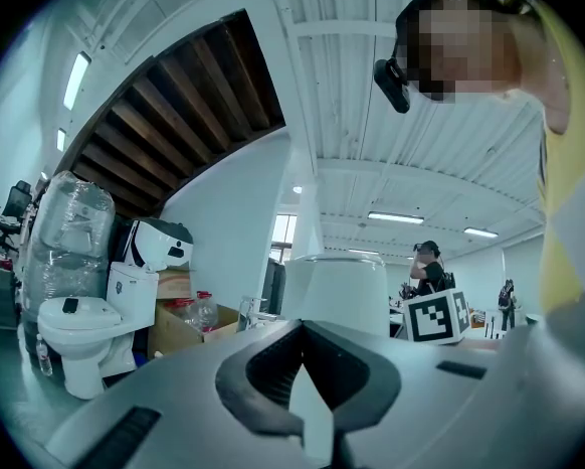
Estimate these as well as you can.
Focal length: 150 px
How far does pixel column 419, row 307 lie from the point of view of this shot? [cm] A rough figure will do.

15

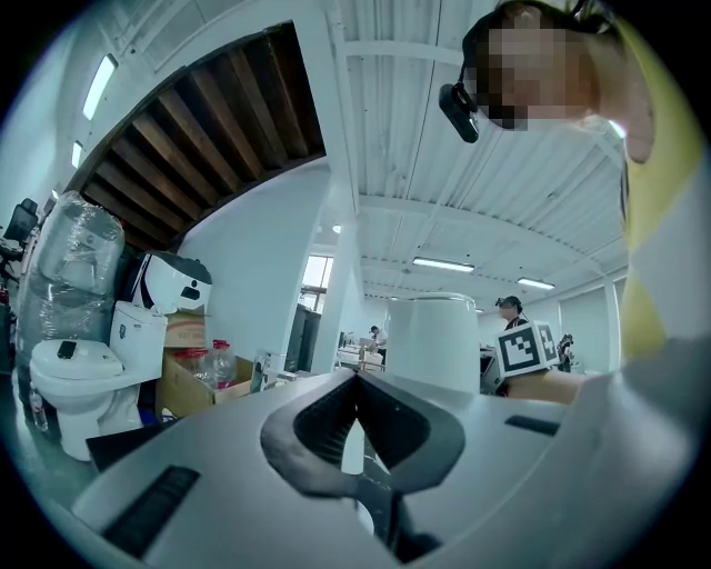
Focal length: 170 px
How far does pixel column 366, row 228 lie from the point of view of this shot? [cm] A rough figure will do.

292

